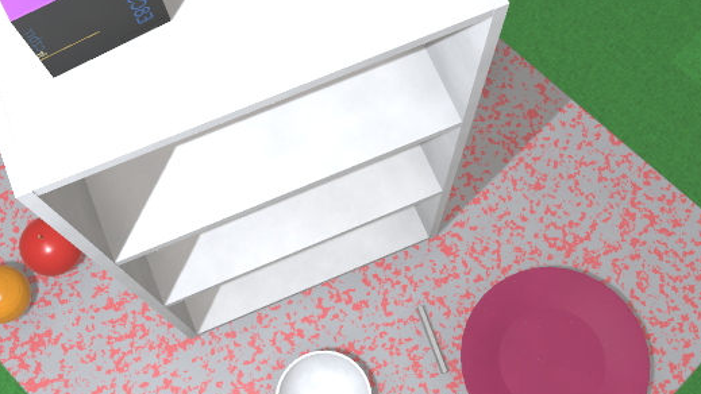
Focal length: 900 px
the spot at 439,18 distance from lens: 55.2 centimetres
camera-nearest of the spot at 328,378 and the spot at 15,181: the spot at 15,181
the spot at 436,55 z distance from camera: 72.4 centimetres
